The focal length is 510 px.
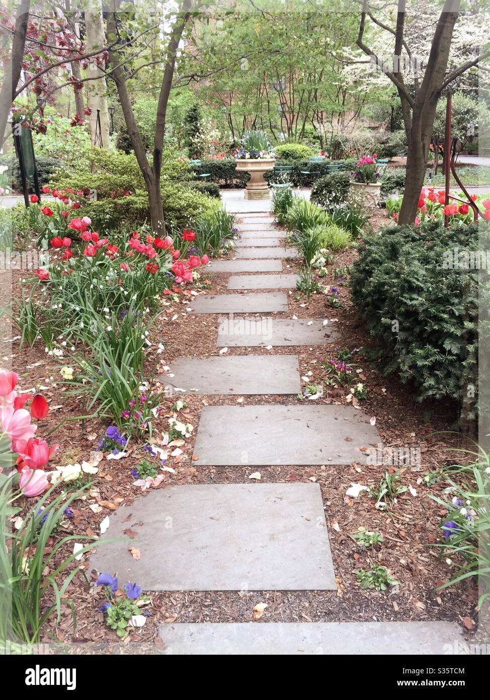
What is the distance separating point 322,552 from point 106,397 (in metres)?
1.29

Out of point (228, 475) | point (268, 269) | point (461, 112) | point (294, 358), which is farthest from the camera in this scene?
point (461, 112)

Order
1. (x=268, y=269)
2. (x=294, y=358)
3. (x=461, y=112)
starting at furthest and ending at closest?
(x=461, y=112) → (x=268, y=269) → (x=294, y=358)

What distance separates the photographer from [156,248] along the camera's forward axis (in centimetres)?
474

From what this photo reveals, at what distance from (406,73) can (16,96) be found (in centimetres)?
1685

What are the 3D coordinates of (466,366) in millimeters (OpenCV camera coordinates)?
(1040, 77, 2391)

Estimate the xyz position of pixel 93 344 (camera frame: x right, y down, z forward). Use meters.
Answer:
(-0.82, -0.03, 2.75)

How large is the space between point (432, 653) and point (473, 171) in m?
16.0

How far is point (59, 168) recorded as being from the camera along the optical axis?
271 inches

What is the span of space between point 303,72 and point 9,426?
1952 cm

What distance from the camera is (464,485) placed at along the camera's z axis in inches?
85.8

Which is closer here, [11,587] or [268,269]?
[11,587]

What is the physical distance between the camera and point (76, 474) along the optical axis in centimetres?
212

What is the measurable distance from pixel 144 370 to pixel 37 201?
3.42m

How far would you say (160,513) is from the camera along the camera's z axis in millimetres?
2086

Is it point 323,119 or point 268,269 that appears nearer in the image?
point 268,269

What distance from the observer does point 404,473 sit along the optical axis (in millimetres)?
2316

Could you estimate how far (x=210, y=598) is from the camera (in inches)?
66.8

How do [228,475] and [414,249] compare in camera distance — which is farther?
[414,249]

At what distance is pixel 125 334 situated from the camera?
9.25 feet

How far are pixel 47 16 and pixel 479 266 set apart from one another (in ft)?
16.5

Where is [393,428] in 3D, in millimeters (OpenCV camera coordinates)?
(776, 410, 2664)
